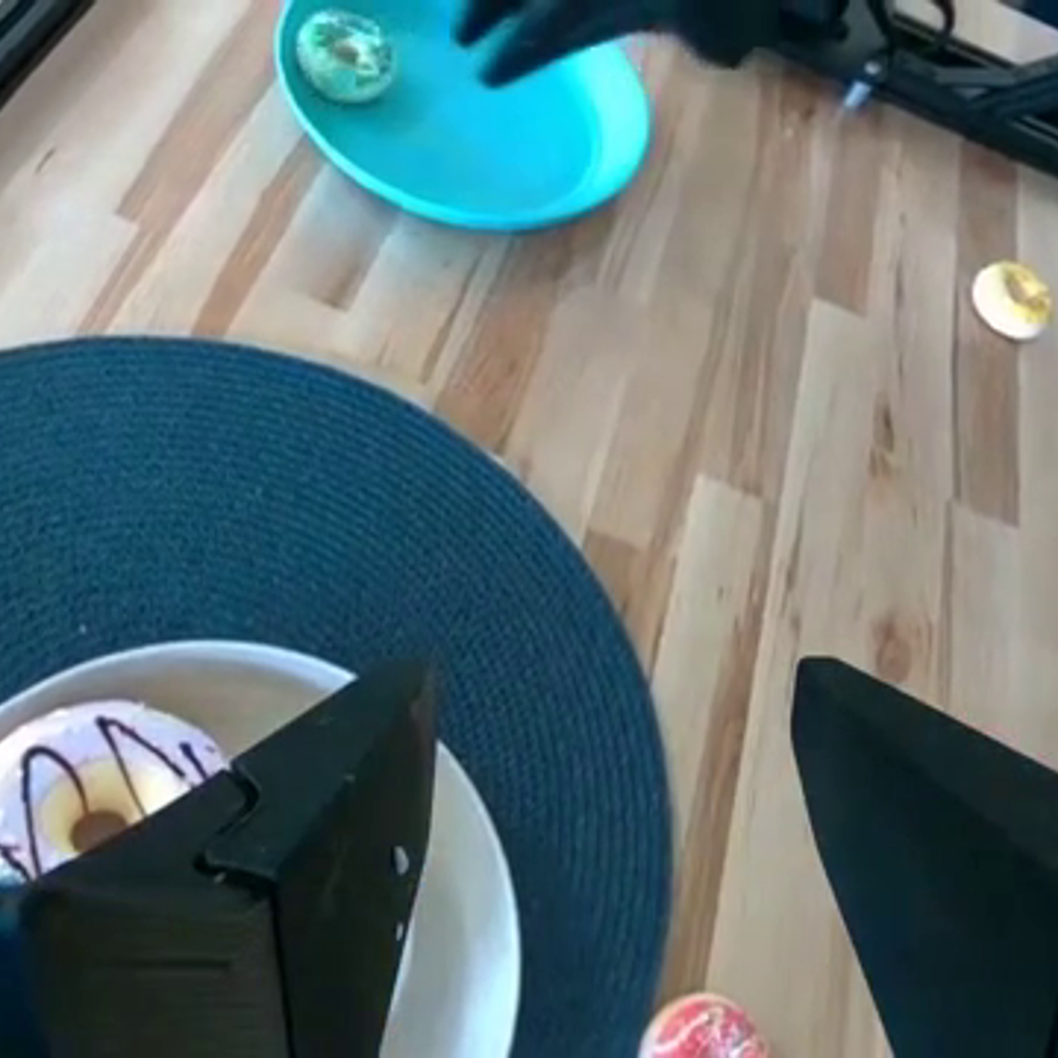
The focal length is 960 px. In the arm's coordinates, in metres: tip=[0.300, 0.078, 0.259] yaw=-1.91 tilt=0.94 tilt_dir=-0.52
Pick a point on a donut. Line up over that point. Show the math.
Donut: pixel (104, 759)
Where the gripper would land: (400, 994)
Offset right in the picture ≈ -0.102 m
Offset up in the picture ≈ 0.058 m
Picture right, in the arm's axes = (cos(yaw), sin(yaw)) = (cos(-1.91), sin(-1.91)) = (-0.333, -0.943)
Picture up, in the arm's axes = (-sin(yaw), cos(yaw)) = (0.943, -0.333)
Move = offset right × picture right + offset up × picture up = -0.102 × (-0.333, -0.943) + 0.058 × (0.943, -0.333) = (0.089, 0.077) m
Target = tip + move = (0.300, 0.078) + (0.089, 0.077) = (0.389, 0.155) m
Length of the move = √(0.089² + 0.077²) = 0.118 m
Lined up to begin with (within 0.02 m)? 0.118 ≥ 0.02, so no
